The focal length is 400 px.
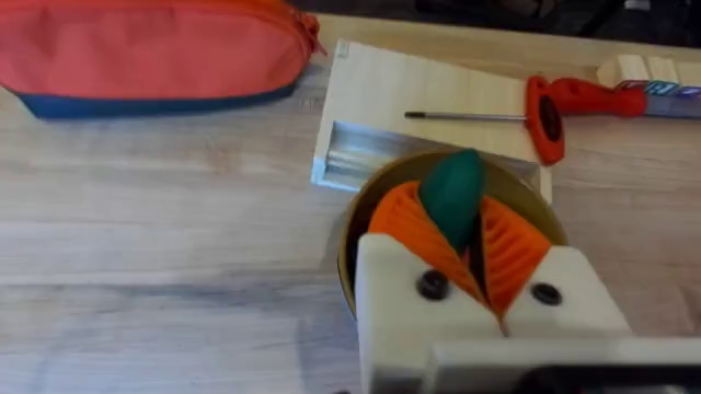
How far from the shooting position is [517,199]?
0.298 metres

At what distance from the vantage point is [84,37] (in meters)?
0.277

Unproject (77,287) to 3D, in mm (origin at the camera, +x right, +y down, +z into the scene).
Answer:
(-194, 62, 287)

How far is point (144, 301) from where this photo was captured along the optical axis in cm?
28.9

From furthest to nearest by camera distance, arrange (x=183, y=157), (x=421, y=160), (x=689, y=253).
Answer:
(x=689, y=253) → (x=183, y=157) → (x=421, y=160)

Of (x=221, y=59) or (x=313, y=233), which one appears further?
(x=313, y=233)

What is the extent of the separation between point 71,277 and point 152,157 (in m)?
0.112

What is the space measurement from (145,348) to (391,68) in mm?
300

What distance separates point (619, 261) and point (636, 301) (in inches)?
1.46

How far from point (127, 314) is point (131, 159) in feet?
0.432

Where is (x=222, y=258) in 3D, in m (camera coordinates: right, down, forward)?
(-0.097, 0.045, 0.312)

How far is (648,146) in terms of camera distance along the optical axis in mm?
436

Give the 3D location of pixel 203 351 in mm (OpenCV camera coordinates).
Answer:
(-102, 106, 281)

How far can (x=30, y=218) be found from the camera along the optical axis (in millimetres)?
304

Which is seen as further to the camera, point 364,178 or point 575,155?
point 575,155

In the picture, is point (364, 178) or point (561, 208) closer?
point (364, 178)

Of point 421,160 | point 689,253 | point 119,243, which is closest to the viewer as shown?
point 421,160

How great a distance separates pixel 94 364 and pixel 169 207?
0.122m

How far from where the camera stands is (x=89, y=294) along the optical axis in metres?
0.286

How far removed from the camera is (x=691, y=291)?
0.364 meters

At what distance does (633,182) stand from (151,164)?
467 mm

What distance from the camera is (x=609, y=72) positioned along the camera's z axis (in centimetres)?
44.1

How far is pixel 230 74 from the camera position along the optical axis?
0.307 meters
